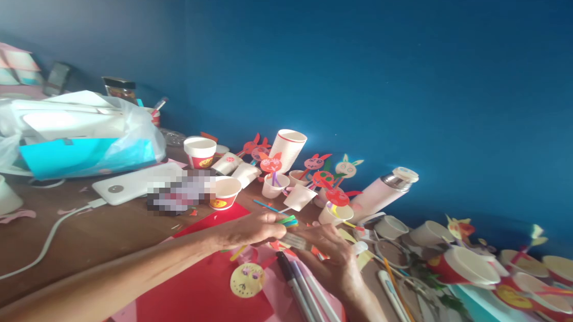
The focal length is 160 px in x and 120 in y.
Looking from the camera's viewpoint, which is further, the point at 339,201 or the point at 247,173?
the point at 247,173

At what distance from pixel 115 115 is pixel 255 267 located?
1.665ft

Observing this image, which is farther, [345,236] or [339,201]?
[345,236]

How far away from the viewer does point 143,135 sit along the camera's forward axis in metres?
0.376

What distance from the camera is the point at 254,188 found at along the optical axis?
458 millimetres

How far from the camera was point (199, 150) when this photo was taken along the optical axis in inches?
16.59

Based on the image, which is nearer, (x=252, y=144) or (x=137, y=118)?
(x=137, y=118)

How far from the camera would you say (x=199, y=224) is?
0.332 m

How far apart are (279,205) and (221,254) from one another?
0.606ft

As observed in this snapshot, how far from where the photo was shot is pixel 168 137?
1.654 ft

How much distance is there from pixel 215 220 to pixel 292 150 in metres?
0.270

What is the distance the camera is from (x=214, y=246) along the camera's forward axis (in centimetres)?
20.0

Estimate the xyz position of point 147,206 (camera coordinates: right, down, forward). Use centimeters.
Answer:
(-27.4, 12.0, 32.1)

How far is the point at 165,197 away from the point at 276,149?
272 millimetres

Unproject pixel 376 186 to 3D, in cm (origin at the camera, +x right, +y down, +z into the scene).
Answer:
(20.6, 7.7, 36.4)

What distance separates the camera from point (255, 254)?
30.3cm

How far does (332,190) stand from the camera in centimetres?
35.6

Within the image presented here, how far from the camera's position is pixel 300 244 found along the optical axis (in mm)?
223

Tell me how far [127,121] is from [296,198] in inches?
17.47

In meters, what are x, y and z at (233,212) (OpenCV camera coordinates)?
(-0.124, 0.160, 0.376)

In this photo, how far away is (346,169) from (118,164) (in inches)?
20.93
